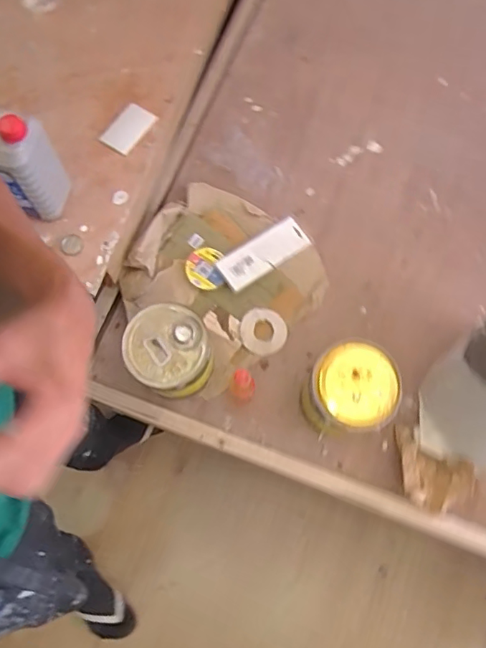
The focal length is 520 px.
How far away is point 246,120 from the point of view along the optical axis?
1.219 meters

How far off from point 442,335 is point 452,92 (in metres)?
0.603

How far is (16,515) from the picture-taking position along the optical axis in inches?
24.29

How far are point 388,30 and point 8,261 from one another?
1.220 meters

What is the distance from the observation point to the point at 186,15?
106.1cm

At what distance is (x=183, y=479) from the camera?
55.21 inches

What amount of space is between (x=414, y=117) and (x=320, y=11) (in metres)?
0.361

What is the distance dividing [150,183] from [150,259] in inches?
5.88

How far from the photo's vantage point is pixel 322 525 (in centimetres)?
141.2

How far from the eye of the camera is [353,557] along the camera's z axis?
1376 mm

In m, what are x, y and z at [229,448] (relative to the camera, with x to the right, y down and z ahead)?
(-0.027, 0.250, 1.039)

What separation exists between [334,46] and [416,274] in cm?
61.4

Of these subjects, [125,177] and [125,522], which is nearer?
[125,177]

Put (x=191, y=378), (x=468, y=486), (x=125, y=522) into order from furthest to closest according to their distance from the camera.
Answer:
(x=125, y=522) → (x=468, y=486) → (x=191, y=378)

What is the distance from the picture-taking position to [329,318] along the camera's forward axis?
1.167m

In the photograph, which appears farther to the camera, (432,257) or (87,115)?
(432,257)

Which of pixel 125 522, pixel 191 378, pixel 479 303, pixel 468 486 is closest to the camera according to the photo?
pixel 191 378

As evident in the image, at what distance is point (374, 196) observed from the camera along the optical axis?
1217mm

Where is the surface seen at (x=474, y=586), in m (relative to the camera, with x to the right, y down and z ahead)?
(0.580, 0.659, 1.295)

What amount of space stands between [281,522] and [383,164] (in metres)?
0.969

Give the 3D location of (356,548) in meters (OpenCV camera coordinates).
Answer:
(0.303, 0.600, 1.378)

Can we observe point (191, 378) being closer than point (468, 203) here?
Yes

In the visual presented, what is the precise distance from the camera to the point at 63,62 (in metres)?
1.020
